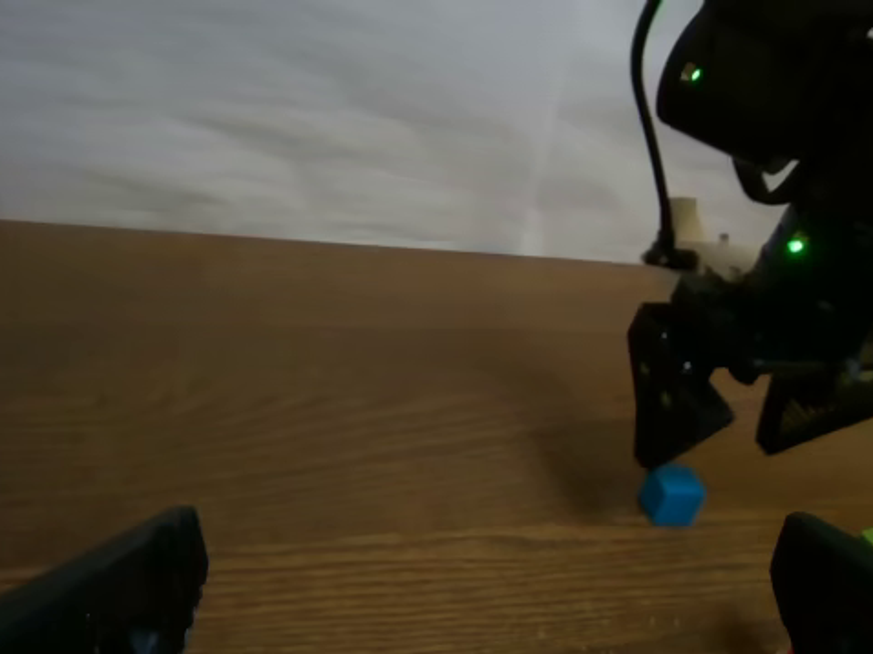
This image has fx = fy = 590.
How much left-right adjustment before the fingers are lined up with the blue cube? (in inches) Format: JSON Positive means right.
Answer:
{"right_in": 3.8}
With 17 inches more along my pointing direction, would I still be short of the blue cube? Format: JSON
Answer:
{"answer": false}
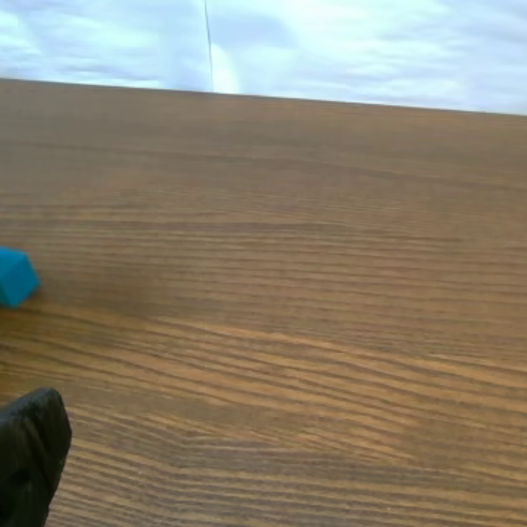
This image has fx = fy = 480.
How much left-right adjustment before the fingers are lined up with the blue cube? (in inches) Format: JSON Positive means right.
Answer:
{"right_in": -7.5}
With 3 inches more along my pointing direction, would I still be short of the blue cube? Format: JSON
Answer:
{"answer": true}
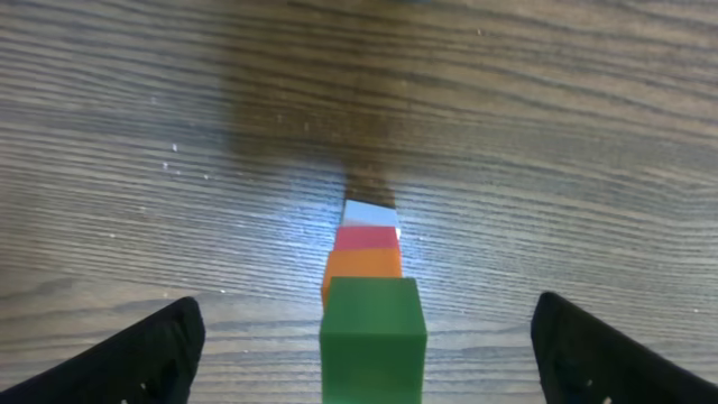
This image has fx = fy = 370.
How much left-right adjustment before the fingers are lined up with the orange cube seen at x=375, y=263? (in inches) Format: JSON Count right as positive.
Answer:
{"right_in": 0.2}
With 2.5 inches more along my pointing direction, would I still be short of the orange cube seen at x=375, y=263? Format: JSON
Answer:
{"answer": false}
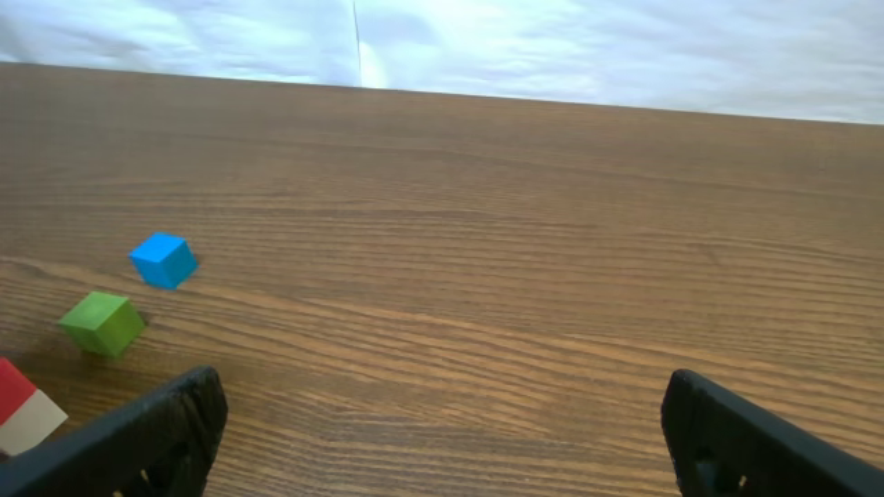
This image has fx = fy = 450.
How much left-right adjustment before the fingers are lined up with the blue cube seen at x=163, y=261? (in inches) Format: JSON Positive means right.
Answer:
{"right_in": -7.5}
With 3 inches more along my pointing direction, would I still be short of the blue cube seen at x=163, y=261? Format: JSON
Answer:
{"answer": true}
